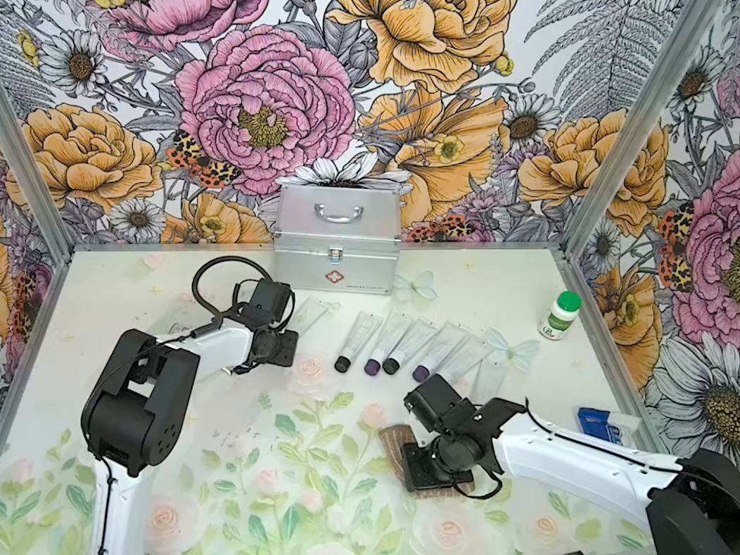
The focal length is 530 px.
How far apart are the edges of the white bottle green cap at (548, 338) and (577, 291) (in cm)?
10.7
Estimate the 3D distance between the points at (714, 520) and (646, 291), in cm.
64.3
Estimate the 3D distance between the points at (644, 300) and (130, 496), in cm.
98.2
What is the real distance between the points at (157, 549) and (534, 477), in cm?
56.5
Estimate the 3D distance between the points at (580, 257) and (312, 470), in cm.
83.0
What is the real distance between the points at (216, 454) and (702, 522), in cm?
68.1
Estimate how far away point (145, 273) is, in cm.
120.7
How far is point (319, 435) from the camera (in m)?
0.95
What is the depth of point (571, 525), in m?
0.85
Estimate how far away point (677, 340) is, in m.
0.94
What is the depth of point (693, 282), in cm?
90.6
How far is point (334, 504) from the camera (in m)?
0.86
